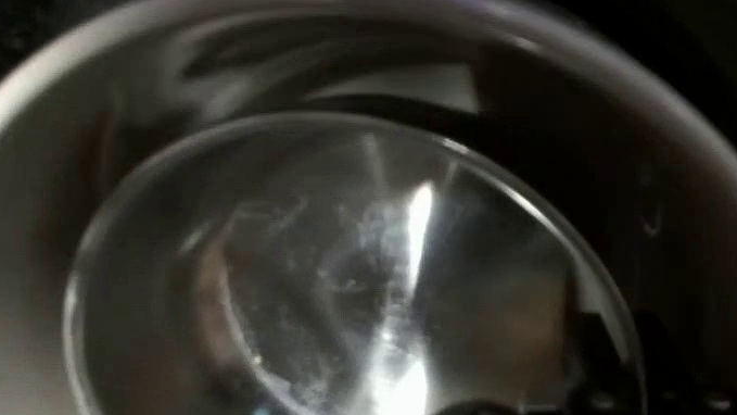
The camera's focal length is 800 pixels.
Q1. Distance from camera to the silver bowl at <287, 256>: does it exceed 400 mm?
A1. no

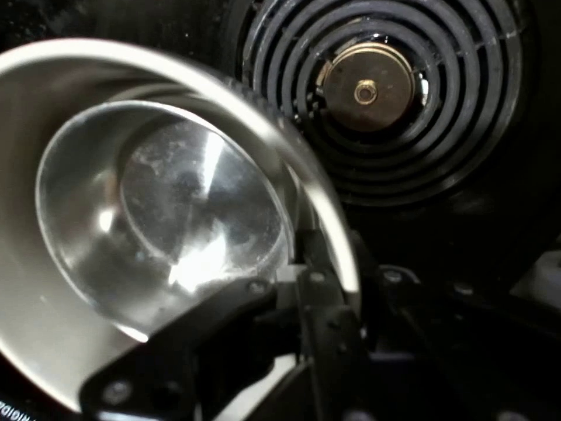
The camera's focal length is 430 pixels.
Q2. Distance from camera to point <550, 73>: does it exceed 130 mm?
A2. yes

